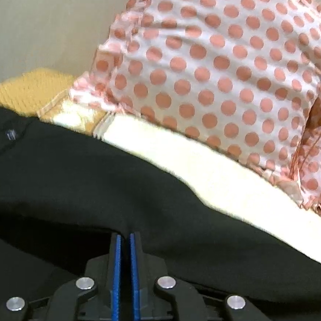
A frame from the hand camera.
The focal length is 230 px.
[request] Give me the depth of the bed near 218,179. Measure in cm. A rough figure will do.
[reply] 34 centimeters.
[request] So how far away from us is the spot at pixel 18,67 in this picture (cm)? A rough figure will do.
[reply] Estimated at 50 centimeters.
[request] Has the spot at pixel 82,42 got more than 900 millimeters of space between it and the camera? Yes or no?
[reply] No
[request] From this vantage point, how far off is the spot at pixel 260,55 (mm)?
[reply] 351 millimeters or so.
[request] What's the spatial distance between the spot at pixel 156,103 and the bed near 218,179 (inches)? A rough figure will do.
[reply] Best guess: 7 inches.
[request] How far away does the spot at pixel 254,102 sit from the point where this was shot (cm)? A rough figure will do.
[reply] About 38 centimeters from the camera.
